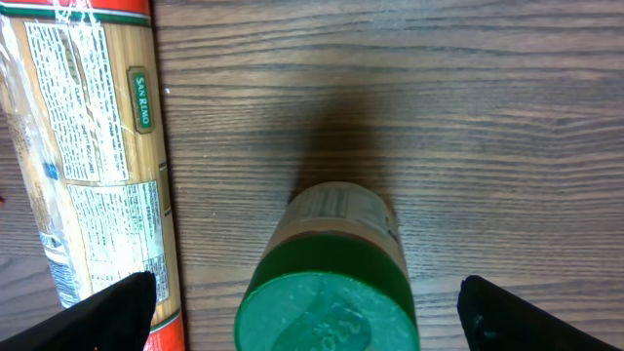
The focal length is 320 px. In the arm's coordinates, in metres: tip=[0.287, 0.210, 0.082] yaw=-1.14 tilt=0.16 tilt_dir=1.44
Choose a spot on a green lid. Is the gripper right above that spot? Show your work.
Green lid: pixel (328, 301)
Going straight down, the gripper lands at: (310, 284)
Offset right in the picture ~ 0.006 m
Offset up in the picture ~ -0.005 m
Picture right, in the arm's axes = (cos(yaw), sin(yaw)) = (cos(-1.14), sin(-1.14)) = (0.418, -0.909)
Picture up, in the arm's axes = (-sin(yaw), cos(yaw)) = (0.909, 0.418)
Move = offset right * picture right + offset up * picture up = 0.006 * (0.418, -0.909) + (-0.005) * (0.909, 0.418) = (-0.002, -0.008) m
New position = tip + move = (0.287, 0.210) + (-0.002, -0.008) = (0.285, 0.202) m
Distance to move = sqrt((-0.002)**2 + (-0.008)**2) = 0.008 m
Lined up (within 0.02 m)? 0.008 < 0.02, so yes
